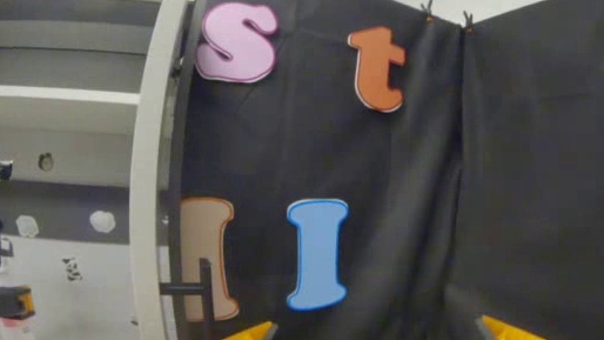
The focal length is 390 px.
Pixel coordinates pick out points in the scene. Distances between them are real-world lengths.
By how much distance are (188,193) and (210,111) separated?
0.196 meters

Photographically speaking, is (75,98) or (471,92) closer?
(75,98)

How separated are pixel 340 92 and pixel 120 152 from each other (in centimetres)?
51.6

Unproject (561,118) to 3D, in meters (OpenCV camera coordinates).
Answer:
(0.561, -0.132, 0.686)

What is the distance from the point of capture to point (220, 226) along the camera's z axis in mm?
778

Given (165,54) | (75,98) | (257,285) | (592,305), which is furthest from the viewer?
(257,285)

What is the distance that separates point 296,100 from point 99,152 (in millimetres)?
447

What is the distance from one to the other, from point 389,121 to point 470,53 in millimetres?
365

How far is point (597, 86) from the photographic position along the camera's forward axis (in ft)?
2.004

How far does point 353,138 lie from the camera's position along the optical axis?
0.886m

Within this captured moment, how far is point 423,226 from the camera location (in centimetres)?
89.6

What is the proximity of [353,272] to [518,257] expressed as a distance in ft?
1.281

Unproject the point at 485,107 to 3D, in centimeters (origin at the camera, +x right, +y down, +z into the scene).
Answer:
(47.1, -18.6, 89.0)

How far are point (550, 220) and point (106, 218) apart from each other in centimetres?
92.0

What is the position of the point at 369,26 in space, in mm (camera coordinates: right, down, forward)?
(167, -433, 934)

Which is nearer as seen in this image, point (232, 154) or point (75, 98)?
point (75, 98)

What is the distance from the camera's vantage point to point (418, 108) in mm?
929

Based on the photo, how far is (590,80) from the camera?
0.626 meters

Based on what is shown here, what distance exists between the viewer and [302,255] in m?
0.829

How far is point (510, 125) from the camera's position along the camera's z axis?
2.668 feet

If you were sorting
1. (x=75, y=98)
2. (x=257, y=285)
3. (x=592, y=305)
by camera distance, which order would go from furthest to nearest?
(x=257, y=285) > (x=592, y=305) > (x=75, y=98)

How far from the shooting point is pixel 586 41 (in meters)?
0.640

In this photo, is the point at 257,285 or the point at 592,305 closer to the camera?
the point at 592,305
